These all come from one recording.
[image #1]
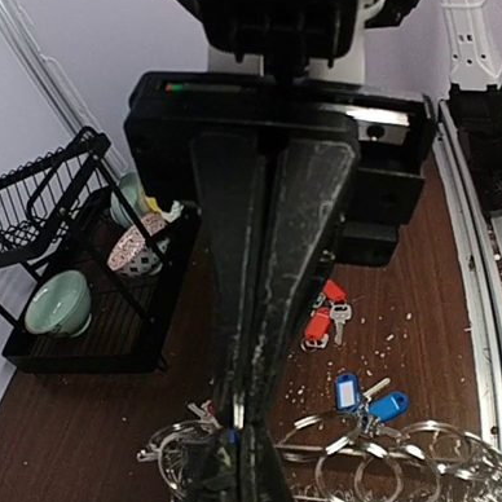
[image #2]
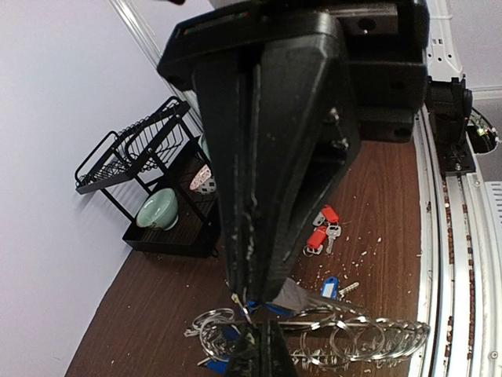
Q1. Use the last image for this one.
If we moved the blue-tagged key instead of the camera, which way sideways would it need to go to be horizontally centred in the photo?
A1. left

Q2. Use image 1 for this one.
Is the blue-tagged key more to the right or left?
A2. right

